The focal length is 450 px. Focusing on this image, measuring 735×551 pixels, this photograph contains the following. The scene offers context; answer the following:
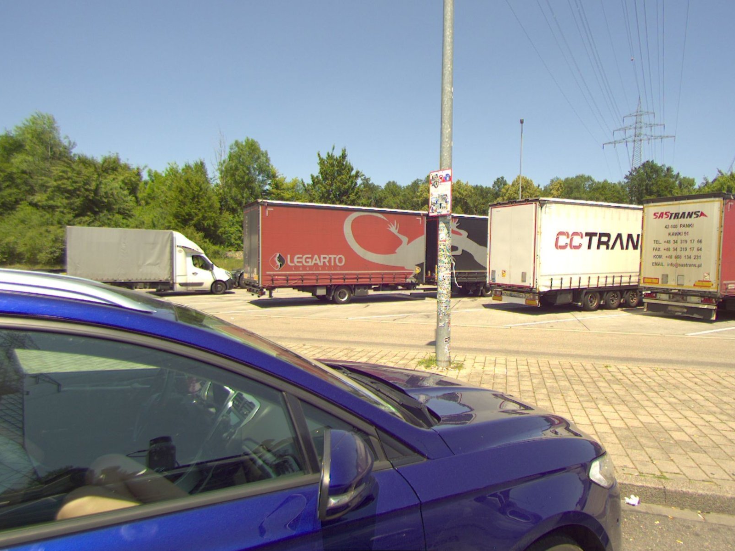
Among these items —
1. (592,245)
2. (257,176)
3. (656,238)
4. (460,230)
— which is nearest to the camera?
(656,238)

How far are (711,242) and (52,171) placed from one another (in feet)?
141

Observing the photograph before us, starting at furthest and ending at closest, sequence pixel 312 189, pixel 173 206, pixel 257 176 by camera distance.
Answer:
1. pixel 312 189
2. pixel 257 176
3. pixel 173 206

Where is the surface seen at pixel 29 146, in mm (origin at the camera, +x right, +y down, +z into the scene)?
(-29311, -10764, 40532)

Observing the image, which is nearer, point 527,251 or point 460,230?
point 527,251

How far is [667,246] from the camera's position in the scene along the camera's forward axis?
15.0 metres

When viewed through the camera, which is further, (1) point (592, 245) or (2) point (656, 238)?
(1) point (592, 245)

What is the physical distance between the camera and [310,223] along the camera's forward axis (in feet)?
60.4

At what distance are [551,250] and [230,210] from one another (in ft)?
128

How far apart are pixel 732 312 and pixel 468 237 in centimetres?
1084

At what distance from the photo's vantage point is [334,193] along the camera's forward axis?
46410mm

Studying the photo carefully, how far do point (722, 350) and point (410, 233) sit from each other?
43.6ft

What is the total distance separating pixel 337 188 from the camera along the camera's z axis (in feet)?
149

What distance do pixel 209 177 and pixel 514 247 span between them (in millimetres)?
37464

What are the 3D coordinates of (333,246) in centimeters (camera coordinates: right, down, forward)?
(-142, -116, 1890)

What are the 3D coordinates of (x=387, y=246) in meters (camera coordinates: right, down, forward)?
(0.93, -1.26, 20.20)

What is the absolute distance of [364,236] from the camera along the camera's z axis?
64.3 ft

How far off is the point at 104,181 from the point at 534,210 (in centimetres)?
3862

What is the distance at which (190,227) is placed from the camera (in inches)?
1315

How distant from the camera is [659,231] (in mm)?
15340

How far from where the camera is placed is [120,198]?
135ft

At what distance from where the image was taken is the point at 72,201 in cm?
3691

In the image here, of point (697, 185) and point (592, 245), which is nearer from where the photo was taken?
point (592, 245)
